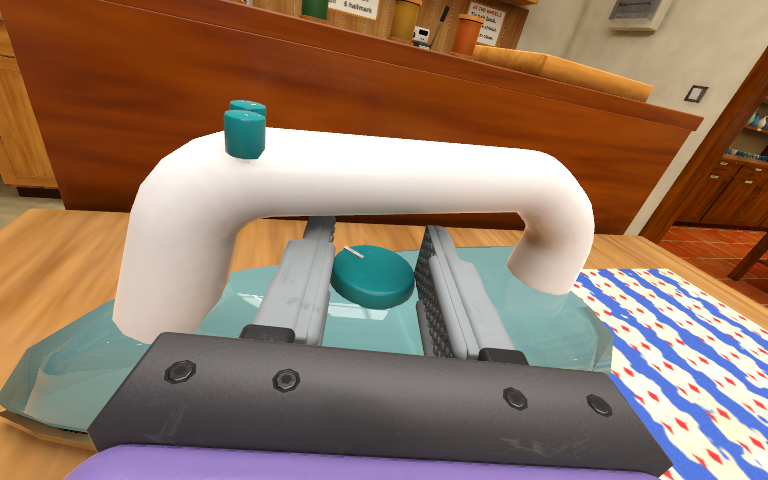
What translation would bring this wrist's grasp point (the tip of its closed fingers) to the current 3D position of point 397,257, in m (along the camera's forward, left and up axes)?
(0.010, -0.010, -0.007)

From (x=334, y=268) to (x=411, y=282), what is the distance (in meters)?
0.036

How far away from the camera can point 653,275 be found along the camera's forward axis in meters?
0.401

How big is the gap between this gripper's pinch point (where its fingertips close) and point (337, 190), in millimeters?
49

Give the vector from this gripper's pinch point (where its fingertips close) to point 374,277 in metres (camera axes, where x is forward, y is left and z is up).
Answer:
(-0.008, 0.001, -0.015)

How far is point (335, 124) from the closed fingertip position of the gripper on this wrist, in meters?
0.216

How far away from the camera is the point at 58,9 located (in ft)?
0.767

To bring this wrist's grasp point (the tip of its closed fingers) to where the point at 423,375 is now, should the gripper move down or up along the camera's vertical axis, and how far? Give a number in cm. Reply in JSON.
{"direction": "down", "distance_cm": 2.5}

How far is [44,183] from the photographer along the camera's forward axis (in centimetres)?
167.7

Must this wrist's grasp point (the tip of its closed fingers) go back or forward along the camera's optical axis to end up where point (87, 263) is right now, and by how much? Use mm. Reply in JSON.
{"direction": "forward", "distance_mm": 77}

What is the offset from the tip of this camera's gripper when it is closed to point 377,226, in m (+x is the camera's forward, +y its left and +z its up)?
(0.213, 0.004, 0.017)

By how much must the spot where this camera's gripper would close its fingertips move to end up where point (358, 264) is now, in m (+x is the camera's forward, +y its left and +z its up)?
(-0.002, 0.009, -0.010)

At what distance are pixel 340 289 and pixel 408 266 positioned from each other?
3.7cm

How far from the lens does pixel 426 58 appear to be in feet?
1.041

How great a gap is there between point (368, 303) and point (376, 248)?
0.122 feet

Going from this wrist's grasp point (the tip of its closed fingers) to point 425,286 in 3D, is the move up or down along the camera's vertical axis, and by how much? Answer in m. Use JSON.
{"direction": "down", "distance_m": 0.018}

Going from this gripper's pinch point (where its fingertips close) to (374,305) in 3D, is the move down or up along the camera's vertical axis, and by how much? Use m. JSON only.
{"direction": "down", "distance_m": 0.026}

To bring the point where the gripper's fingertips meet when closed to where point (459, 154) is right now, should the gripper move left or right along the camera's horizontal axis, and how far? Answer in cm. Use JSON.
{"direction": "right", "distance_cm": 3.3}

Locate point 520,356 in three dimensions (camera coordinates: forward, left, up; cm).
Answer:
(8.3, -3.5, -3.0)

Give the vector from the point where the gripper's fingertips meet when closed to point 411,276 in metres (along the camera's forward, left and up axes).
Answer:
(-0.002, -0.016, -0.015)
